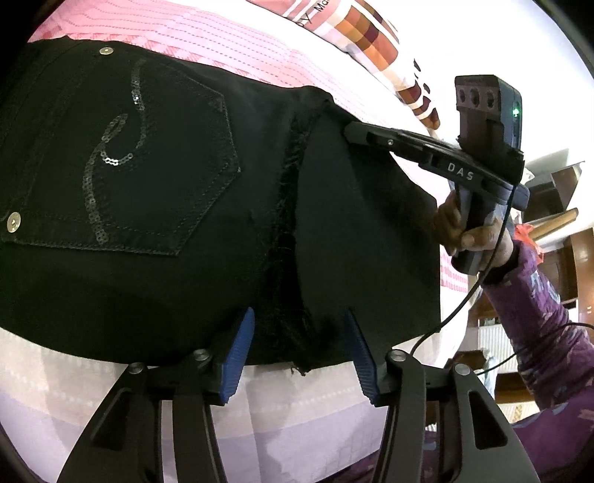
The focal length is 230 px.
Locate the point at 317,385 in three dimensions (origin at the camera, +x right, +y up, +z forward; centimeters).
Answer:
(1.4, -9.4, 14.2)

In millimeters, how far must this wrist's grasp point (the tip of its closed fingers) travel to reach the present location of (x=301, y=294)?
13

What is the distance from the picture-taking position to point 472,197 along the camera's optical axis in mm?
164

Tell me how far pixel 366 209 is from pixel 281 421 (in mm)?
181

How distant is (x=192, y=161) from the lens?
4.31 inches

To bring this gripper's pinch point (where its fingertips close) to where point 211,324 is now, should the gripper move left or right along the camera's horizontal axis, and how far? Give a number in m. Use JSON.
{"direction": "left", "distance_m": 0.044}

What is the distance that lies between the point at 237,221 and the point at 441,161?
13.9 cm

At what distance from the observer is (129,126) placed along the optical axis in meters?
0.083

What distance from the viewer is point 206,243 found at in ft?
0.370

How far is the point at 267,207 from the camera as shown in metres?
0.139

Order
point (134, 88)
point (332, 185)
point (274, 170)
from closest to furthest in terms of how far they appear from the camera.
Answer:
point (134, 88), point (274, 170), point (332, 185)

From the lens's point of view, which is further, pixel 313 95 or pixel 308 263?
pixel 313 95

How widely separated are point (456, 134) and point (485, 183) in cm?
92.2

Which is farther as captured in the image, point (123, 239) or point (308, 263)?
point (308, 263)

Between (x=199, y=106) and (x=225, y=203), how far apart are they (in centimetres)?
6.5

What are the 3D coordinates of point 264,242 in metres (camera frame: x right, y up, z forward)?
(-0.020, 0.005, 0.135)

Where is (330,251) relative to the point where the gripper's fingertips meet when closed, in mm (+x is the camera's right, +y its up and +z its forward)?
(23, 35, 31)

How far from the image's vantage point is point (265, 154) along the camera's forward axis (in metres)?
0.142

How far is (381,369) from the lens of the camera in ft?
0.243

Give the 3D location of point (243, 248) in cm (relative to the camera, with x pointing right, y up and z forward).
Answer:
(-3.0, 0.2, 12.6)

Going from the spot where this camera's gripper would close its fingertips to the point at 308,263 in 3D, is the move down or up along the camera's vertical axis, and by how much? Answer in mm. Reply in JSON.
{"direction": "up", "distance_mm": 27}

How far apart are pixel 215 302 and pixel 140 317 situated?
4.0cm

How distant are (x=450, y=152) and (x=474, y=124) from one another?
66 millimetres

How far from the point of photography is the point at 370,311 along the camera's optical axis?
18.1 cm

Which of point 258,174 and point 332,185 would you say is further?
point 332,185

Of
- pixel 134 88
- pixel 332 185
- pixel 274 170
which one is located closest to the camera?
pixel 134 88

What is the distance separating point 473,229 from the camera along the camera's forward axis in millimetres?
174
